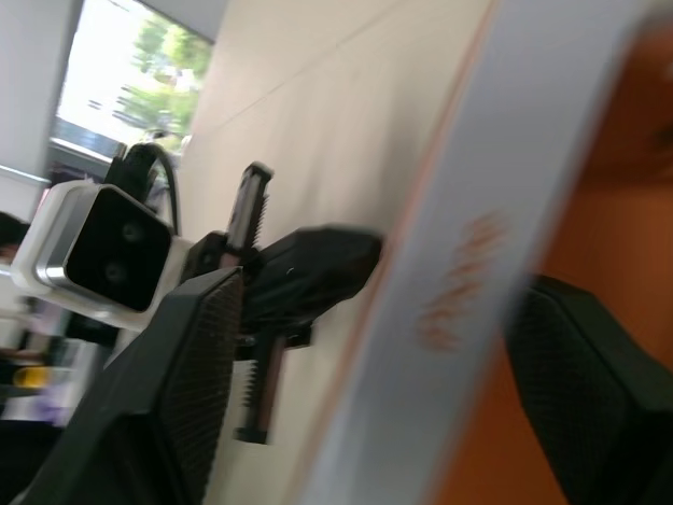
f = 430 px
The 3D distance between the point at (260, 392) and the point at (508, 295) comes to 4.7 inches.
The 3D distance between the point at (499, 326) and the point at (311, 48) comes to 13.8 inches.
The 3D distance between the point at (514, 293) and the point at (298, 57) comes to 14.6 inches.
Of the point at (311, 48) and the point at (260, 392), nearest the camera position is the point at (260, 392).
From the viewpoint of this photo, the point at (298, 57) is 15.2 inches away.
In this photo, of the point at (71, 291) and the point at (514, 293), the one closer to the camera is the point at (514, 293).
